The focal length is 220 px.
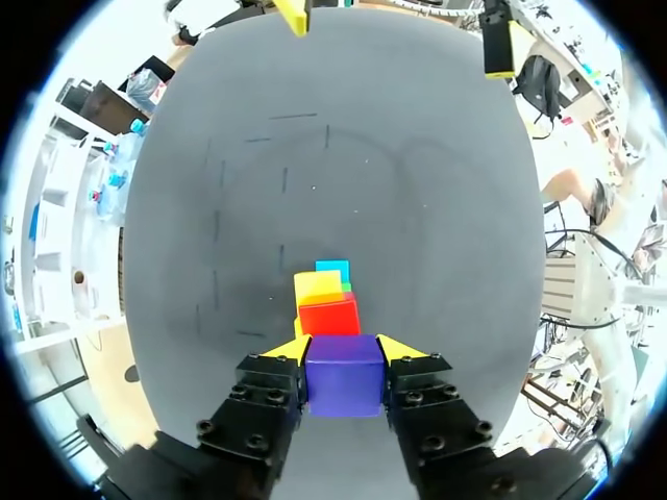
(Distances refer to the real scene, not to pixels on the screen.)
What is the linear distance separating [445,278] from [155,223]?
392mm

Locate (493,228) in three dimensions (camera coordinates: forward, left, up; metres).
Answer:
(0.235, -0.194, 0.034)

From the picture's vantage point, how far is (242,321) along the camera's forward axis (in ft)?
0.744

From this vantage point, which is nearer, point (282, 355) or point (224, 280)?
point (282, 355)

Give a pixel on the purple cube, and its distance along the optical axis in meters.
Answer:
(343, 373), 0.078 meters

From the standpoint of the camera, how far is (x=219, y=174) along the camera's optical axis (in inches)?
9.07

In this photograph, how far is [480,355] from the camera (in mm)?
231

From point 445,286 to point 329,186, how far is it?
173 mm

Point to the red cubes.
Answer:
(330,314)

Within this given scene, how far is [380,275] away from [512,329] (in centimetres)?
21.9

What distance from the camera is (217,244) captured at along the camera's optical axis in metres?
0.228

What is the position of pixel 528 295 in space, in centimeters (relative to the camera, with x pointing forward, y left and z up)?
(23.4, -27.4, -6.0)

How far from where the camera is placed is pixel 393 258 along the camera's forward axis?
23.2 centimetres

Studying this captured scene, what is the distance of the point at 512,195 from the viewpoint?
0.237 metres

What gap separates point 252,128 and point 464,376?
431 mm

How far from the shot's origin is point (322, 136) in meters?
0.234

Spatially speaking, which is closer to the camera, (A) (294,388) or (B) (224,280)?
(A) (294,388)

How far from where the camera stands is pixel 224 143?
23.2cm

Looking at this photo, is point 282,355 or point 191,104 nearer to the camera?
point 282,355
